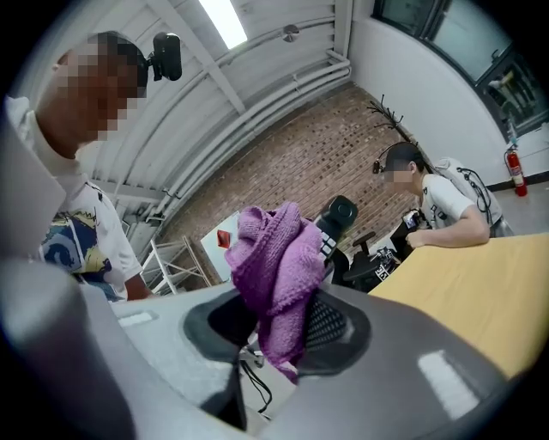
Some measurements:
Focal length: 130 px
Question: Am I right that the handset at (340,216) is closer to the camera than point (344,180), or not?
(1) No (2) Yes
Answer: (2) Yes

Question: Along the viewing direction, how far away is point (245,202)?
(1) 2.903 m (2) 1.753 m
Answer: (2) 1.753 m

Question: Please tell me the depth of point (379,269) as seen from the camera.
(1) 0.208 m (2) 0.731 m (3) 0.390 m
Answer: (2) 0.731 m

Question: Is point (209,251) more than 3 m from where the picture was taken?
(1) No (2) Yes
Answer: (1) No

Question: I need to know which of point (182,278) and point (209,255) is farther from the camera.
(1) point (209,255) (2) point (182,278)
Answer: (2) point (182,278)

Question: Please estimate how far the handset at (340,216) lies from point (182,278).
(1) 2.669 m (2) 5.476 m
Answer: (1) 2.669 m

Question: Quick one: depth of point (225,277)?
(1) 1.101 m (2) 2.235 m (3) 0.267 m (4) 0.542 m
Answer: (1) 1.101 m

